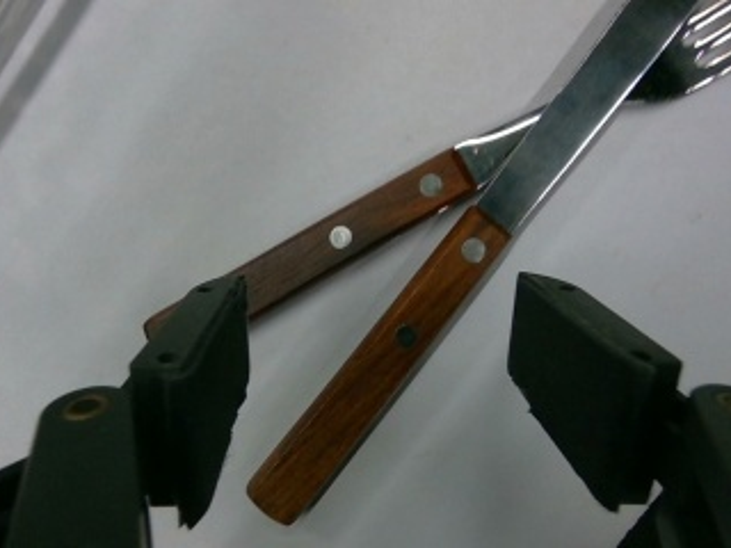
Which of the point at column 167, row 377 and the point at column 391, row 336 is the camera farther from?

The point at column 391, row 336, I'd say.

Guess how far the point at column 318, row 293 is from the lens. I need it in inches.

Looks like 5 in.

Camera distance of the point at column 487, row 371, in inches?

The depth is 5 in.

